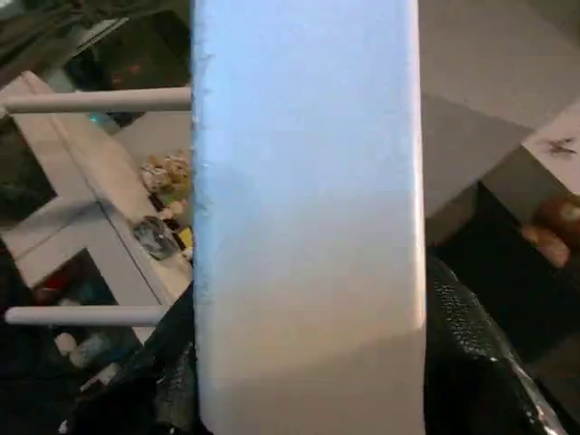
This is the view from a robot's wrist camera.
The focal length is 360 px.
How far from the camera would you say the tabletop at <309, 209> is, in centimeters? Looks like 6.7 centimeters.
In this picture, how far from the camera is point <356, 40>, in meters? It's 0.067 meters away.
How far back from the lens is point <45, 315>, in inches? It's roughly 21.2 inches from the lens.
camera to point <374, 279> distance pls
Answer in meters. 0.067 meters or so.
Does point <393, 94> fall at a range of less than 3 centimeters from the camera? No
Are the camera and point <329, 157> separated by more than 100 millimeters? No
